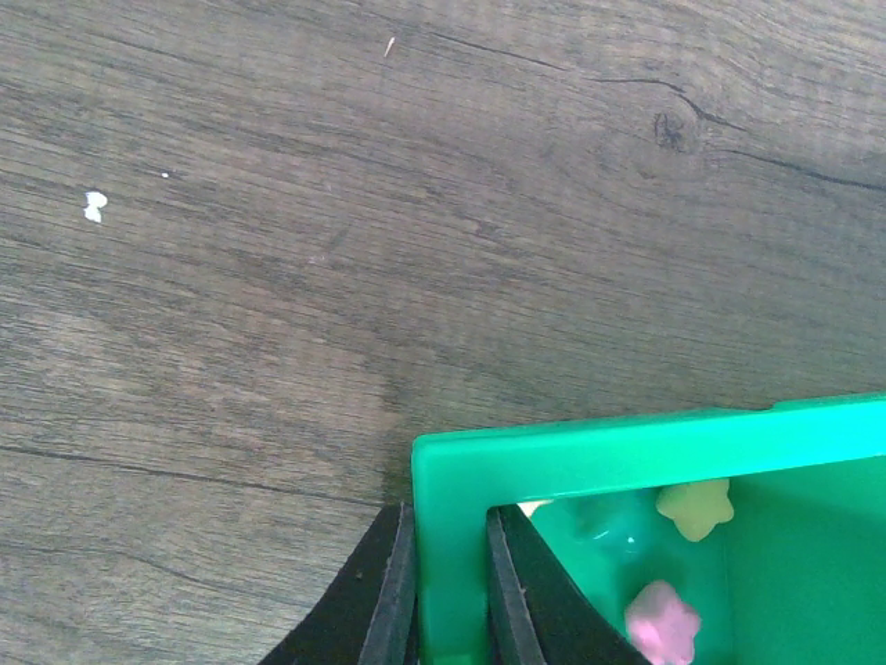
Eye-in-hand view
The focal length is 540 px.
Q1. Rotating the image by a full turn, which half holds the green plastic bin near <785, 582>, right or left?
A1. Right

Q2. I want to add a text label beside the small white scrap near <97, 200> on its side away from the gripper. Should it go to the right or left of the small white scrap near <97, 200>?
A2. Left

Q3. From which side should air be blown at the green plastic bin near <785, 582> to move it toward the photo's middle, right or left?
A3. Right

